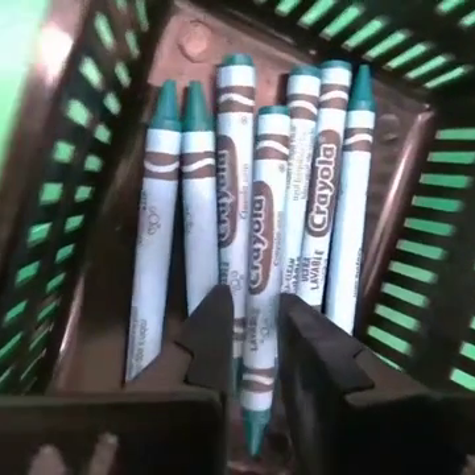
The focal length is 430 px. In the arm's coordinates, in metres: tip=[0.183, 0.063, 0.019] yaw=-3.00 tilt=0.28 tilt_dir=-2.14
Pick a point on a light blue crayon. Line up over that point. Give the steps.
Light blue crayon: pixel (250, 384)
Going straight down, the gripper lands at: (242, 298)
Offset right in the picture ≈ -0.002 m
Offset up in the picture ≈ -0.019 m
Picture right, in the arm's axes = (cos(yaw), sin(yaw)) = (cos(-3.00), sin(-3.00)) = (-0.990, -0.141)
Picture up, in the arm's axes = (-sin(yaw), cos(yaw)) = (0.141, -0.990)
Move = offset right · picture right + offset up · picture up = -0.002 · (-0.990, -0.141) + (-0.019) · (0.141, -0.990) = (-0.001, 0.019) m
Goal = tip + move = (0.183, 0.063) + (-0.001, 0.019) = (0.182, 0.082) m
Distance to move = √((-0.001)² + 0.019²) = 0.019 m
Already lined up (within 0.02 m)? 0.019 < 0.02, so yes
